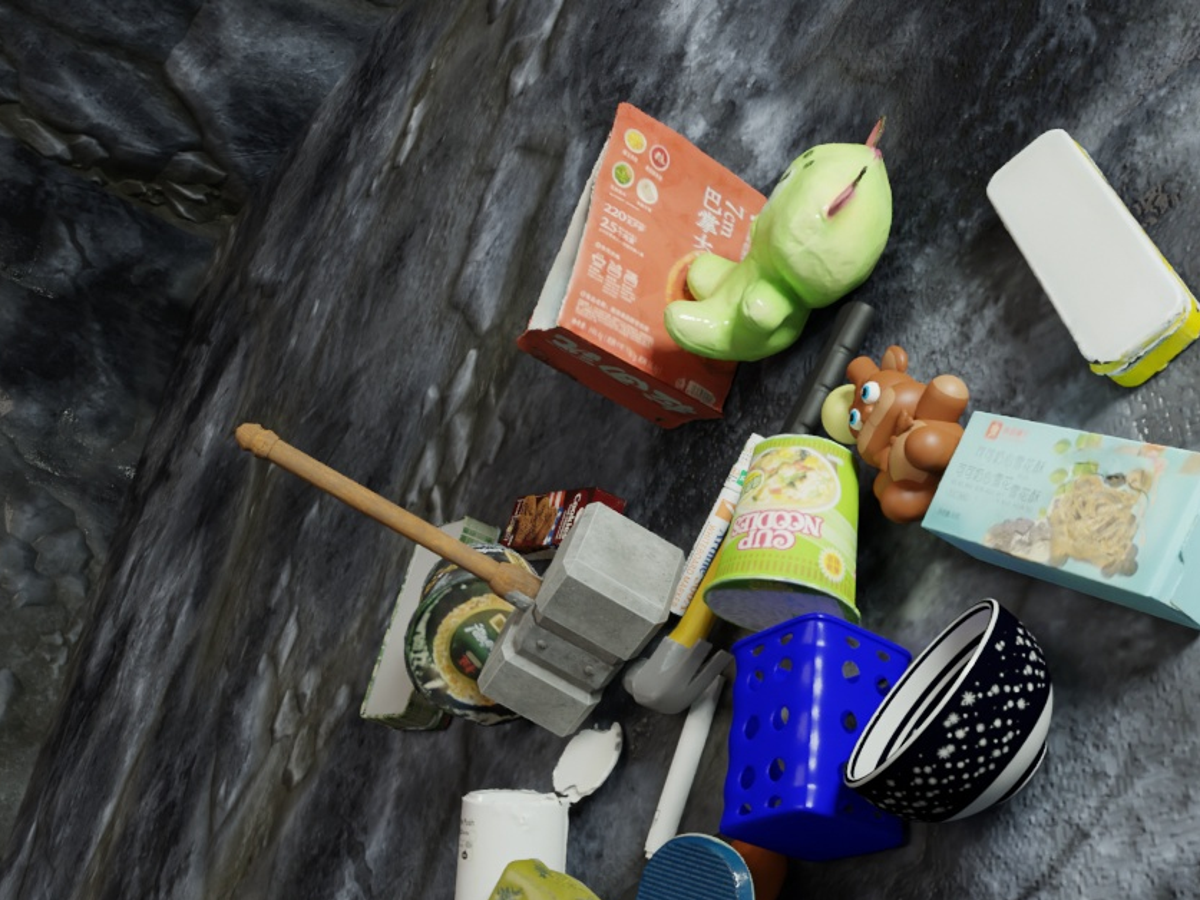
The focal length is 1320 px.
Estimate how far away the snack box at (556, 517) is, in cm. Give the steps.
Edge pixels: (506, 547), (598, 488)
Physical size parallel to the image plane ≈ 9.6 cm
Size in pixels = √((598 - 506)² + (547 - 488)²) = 109 px
Distance = focal length · physical size / size in pixels = 1320 · 9.6 / 109 = 116.3 cm
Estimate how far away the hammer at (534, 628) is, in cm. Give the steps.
Edge pixels: (234, 428), (653, 638)
Physical size parallel to the image plane ≈ 33.7 cm
Size in pixels = √((653 - 234)² + (638 - 428)²) = 469 px
Distance = focal length · physical size / size in pixels = 1320 · 33.7 / 469 = 94.8 cm
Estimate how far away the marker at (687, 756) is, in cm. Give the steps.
Edge pixels: (710, 684), (656, 852)
Physical size parallel to the image plane ≈ 12.0 cm
Size in pixels = √((710 - 656)² + (852 - 684)²) = 176 px
Distance = focal length · physical size / size in pixels = 1320 · 12.0 / 176 = 90.0 cm
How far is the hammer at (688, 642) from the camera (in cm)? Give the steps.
Edge pixels: (867, 303), (654, 710)
Physical size parallel to the image plane ≈ 32.3 cm
Size in pixels = √((867 - 654)² + (710 - 303)²) = 459 px
Distance = focal length · physical size / size in pixels = 1320 · 32.3 / 459 = 92.9 cm
